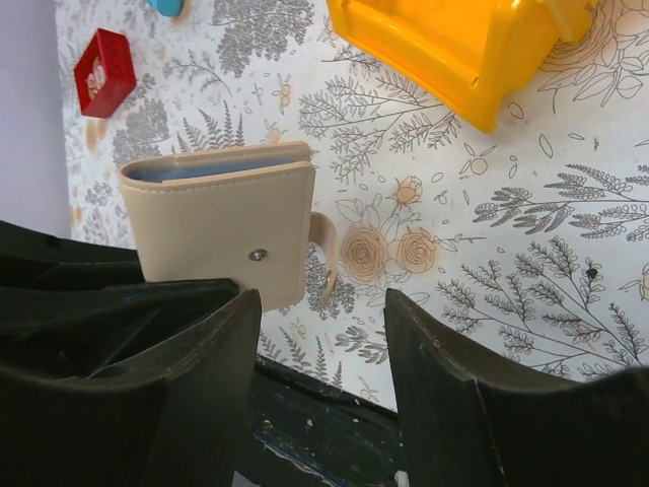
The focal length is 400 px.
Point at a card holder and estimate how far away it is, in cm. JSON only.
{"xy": [224, 212], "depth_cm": 16.3}
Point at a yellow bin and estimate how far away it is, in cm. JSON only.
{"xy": [501, 36], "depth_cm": 14.4}
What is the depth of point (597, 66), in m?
0.183
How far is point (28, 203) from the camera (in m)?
0.661
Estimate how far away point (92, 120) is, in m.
0.573
